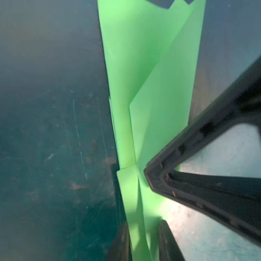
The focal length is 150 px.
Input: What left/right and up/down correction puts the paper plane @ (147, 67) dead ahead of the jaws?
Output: Needs 0.004 meters to the right and 0.082 meters up to point at the paper plane @ (147, 67).
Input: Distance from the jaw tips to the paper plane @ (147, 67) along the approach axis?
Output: It's 0.054 meters.
